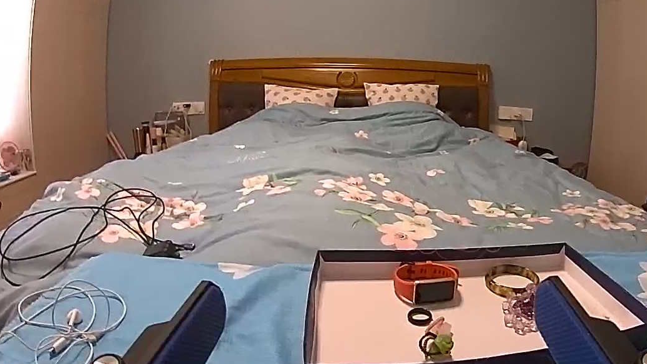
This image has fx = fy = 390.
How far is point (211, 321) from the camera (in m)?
0.099
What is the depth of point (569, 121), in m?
2.508
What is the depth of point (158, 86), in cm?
234.3
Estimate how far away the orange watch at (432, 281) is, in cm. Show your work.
True span ~ 6.4 cm
Endpoints: (393, 285), (458, 280)
Apparent span = sqrt((458 - 393)**2 + (285 - 280)**2) = 65 px
Depth = focal length * true span / apparent span = 390 * 6.4 / 65 = 38.4 cm
